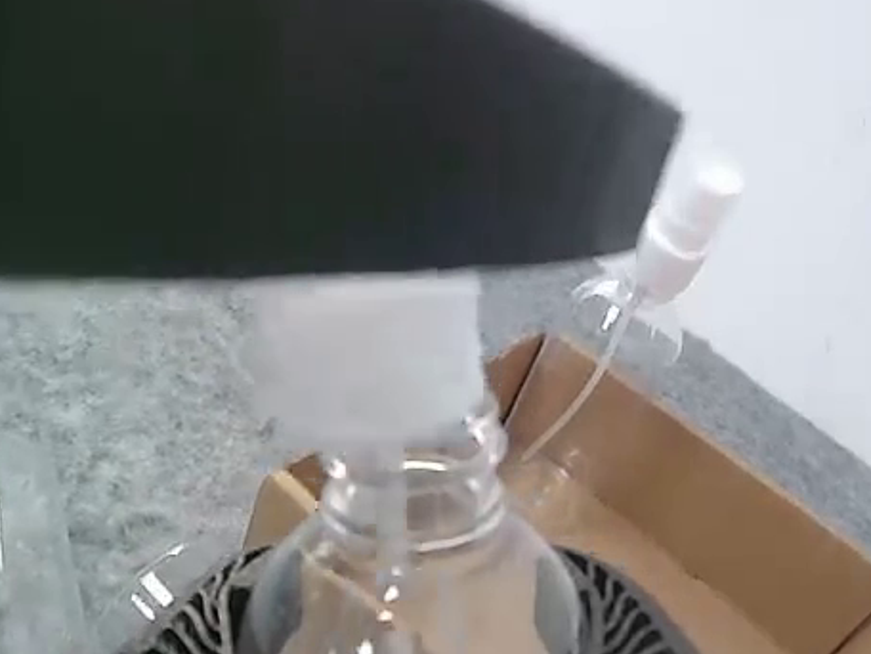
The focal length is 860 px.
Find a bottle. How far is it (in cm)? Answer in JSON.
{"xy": [409, 639], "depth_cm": 9.8}
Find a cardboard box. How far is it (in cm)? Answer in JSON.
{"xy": [795, 616], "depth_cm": 32.2}
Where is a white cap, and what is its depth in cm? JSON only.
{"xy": [363, 358], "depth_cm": 8.3}
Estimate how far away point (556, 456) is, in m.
0.349
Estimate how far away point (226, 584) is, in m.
0.111
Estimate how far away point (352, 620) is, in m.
0.099
